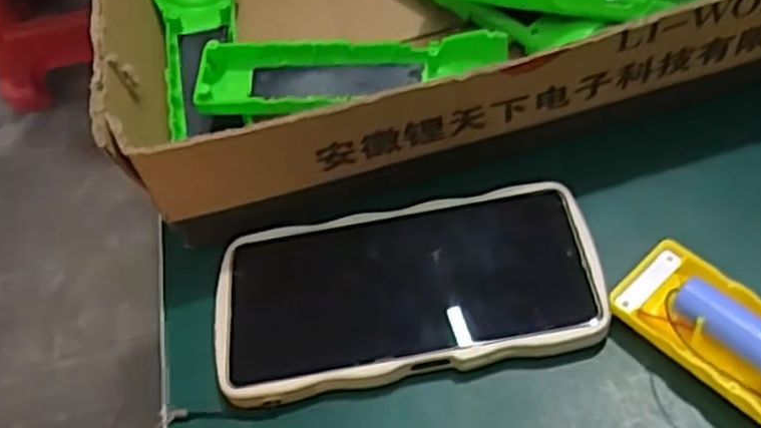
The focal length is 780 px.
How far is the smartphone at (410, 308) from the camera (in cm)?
35.2
